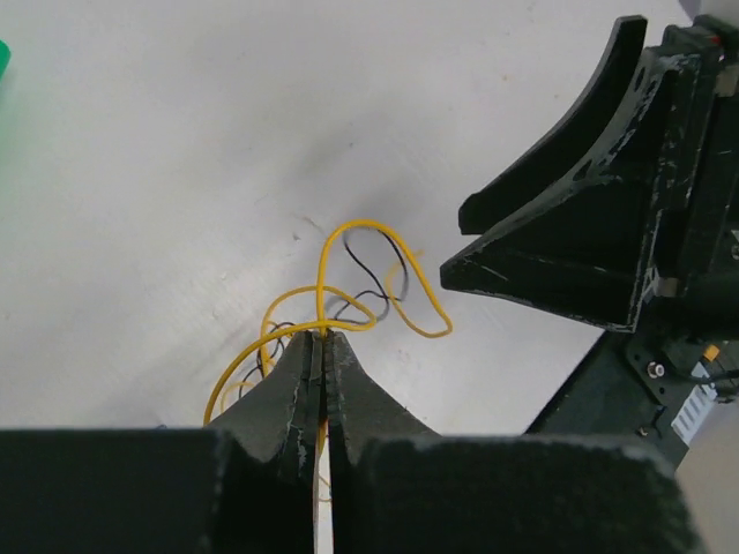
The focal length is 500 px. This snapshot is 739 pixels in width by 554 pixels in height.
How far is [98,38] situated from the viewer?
1.036 ft

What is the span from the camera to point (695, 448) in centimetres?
46.2

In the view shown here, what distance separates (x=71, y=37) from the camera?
0.309 m

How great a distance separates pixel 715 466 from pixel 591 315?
37.5 centimetres

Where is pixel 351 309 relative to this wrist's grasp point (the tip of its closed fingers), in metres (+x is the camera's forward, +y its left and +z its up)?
(0.212, 0.000, -0.004)

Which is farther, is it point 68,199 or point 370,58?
point 370,58

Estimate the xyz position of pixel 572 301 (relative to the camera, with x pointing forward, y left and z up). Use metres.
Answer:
(0.212, -0.083, -0.010)

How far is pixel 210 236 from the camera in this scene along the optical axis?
327 mm

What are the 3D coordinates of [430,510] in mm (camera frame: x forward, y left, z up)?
(31, -4, -14)

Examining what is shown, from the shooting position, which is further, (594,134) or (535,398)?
(535,398)

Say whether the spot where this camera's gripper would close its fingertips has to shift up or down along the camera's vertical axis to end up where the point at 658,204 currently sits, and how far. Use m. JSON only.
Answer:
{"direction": "up", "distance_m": 0.044}

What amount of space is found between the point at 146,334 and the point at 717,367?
0.492 m

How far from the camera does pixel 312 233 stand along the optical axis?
35.6 cm

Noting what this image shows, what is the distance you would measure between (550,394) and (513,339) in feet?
0.181

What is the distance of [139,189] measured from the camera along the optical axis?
0.313 metres

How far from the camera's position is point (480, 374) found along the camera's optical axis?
0.396 m

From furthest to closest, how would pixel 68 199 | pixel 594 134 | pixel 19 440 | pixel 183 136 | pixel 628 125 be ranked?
pixel 183 136 > pixel 68 199 > pixel 594 134 > pixel 628 125 > pixel 19 440

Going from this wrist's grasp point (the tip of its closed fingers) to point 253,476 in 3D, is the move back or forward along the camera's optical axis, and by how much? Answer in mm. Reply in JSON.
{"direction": "back", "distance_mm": 108}

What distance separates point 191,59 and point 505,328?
30.9 centimetres

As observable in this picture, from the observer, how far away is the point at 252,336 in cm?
32.9

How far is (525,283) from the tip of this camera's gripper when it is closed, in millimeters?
108

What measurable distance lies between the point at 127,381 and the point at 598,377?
37.1cm

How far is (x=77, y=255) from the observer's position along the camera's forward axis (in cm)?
29.3

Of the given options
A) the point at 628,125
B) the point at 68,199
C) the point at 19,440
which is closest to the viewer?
the point at 19,440

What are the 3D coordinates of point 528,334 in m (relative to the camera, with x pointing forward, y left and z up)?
(0.418, -0.128, -0.047)

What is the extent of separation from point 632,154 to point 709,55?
0.034m
